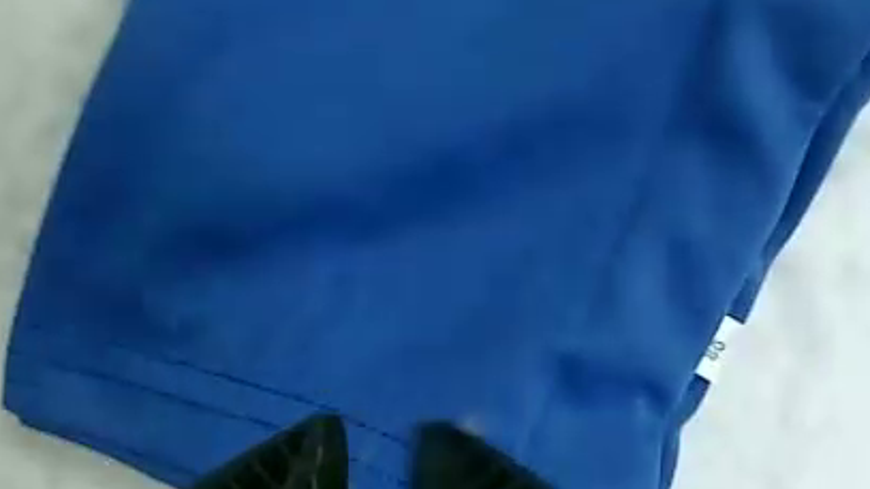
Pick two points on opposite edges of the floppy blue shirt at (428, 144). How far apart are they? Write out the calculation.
Actual span ≈ 15.2 cm
Edges: (125, 16), (758, 285)
Apparent span = √((758 − 125)² + (285 − 16)²) = 688 px
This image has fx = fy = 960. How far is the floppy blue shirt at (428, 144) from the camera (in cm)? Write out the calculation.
Depth = focal length × actual span / apparent span = 960 × 15.2 / 688 = 21.2 cm
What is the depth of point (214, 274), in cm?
21.7
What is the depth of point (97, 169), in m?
0.22
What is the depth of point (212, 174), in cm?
21.3
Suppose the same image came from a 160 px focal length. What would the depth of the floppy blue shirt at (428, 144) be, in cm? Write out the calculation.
Depth = focal length × actual span / apparent span = 160 × 15.2 / 688 = 3.5 cm
